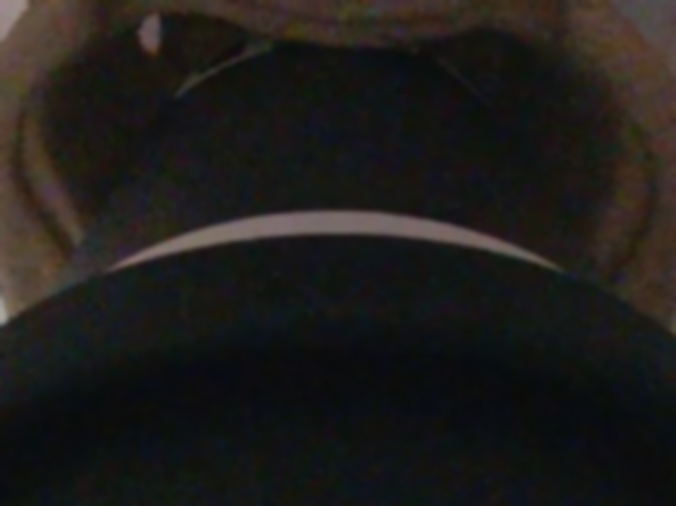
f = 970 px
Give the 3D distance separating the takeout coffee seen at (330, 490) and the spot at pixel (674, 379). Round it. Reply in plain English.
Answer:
It comes to 3 cm.
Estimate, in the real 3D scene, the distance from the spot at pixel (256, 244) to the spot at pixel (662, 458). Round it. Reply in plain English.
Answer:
Approximately 4 cm.
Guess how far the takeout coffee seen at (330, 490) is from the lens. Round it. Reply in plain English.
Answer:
The camera is 7 cm from the takeout coffee seen at (330, 490).
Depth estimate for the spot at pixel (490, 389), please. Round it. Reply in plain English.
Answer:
Close to 7 cm.
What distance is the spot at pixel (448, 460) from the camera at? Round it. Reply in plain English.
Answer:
7 cm from the camera.
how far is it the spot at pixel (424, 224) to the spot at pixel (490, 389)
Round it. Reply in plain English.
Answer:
Looks like 2 cm.
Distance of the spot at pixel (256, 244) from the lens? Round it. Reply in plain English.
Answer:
I'd say 8 cm.
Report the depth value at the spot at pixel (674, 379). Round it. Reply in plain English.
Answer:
It's roughly 8 cm from the lens.
